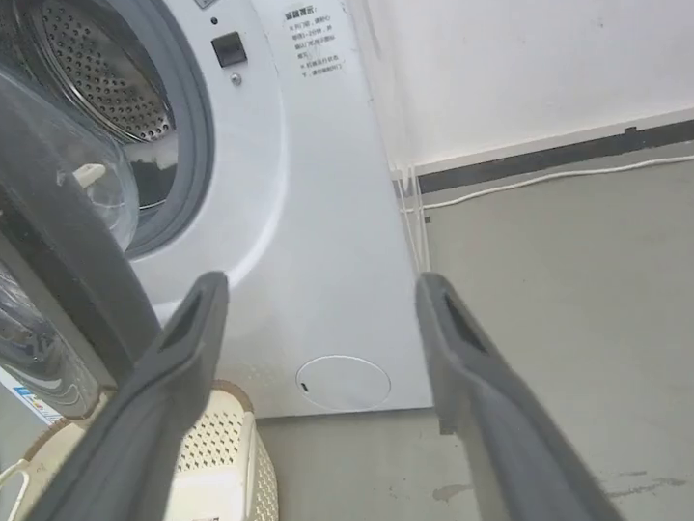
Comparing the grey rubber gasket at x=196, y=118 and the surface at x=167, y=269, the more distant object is the surface at x=167, y=269.
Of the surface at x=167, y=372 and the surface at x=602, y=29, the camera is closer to the surface at x=167, y=372.
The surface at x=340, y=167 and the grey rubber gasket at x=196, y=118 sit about one hundred twenty-eight millimetres from each other.
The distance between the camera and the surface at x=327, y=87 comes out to three hundred forty-seven millimetres.
